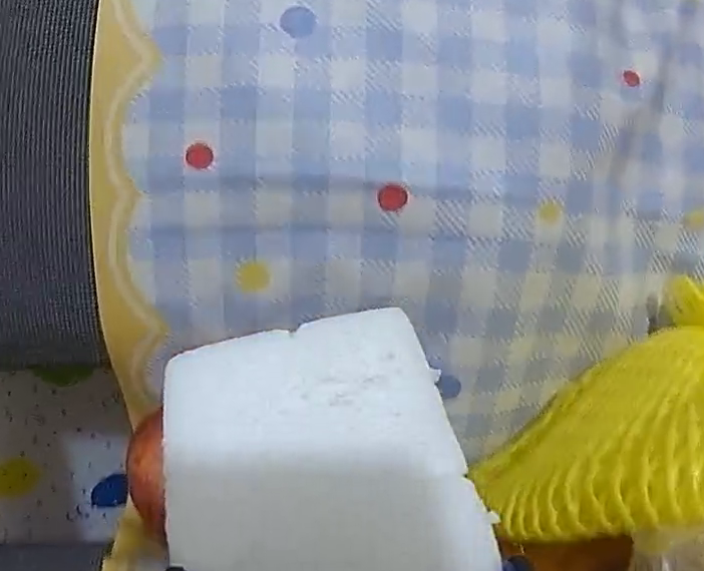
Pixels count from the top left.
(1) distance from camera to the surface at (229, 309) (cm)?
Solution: 27.8
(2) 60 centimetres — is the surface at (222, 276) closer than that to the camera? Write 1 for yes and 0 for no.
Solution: 1
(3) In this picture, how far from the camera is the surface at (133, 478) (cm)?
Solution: 25.8
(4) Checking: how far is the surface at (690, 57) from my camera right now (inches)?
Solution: 11.5
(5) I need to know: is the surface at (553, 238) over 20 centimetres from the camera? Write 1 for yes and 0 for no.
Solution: 1
